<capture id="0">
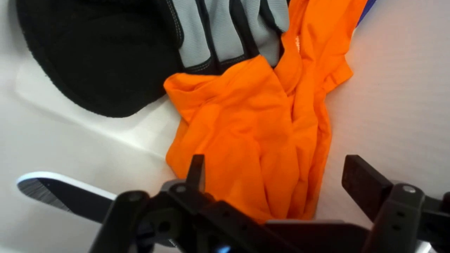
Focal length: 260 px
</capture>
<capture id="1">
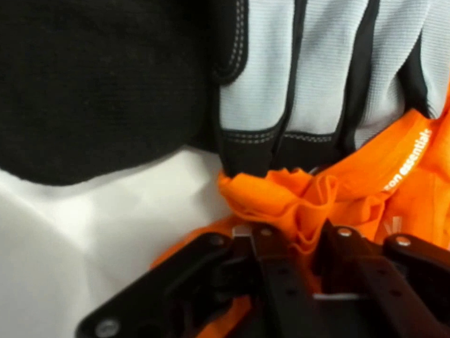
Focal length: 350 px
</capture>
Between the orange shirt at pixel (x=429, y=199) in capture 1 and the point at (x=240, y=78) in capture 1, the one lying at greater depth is the orange shirt at pixel (x=429, y=199) in capture 1.
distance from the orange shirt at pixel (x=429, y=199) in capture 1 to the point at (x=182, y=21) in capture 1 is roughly 5 inches
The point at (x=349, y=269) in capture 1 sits 4 inches from the camera.
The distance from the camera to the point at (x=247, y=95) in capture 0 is 8 inches.
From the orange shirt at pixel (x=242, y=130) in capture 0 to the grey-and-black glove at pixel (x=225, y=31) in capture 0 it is 3 inches.
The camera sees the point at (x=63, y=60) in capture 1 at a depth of 5 inches.
